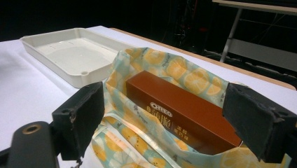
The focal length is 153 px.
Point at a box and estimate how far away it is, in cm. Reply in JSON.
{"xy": [182, 112], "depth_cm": 20.7}
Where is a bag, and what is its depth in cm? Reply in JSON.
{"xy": [165, 67], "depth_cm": 33.8}
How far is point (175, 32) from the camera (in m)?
1.704
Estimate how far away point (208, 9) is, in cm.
178.1
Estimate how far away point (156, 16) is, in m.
1.629
